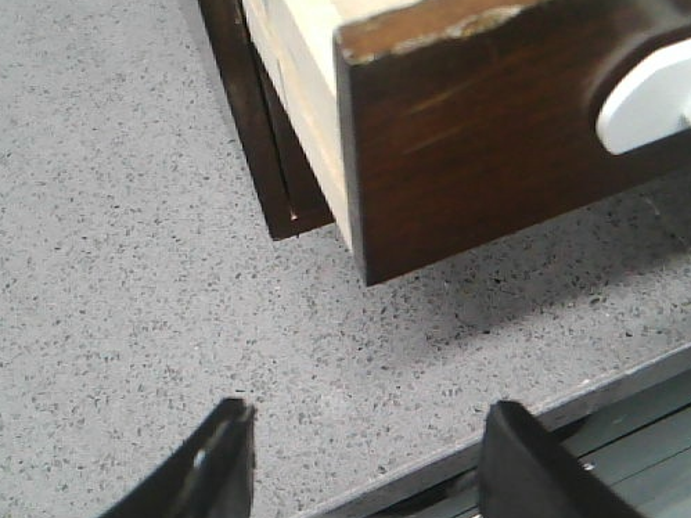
Q: Sighting down the gripper, is the drawer at (442, 79) within 3 cm of that line?
1: No
2: Yes
A: 1
Q: Tell me how much farther the gripper must advance to line up with the drawer at (442, 79).
1: 5.4 cm
2: 2.5 cm
A: 2
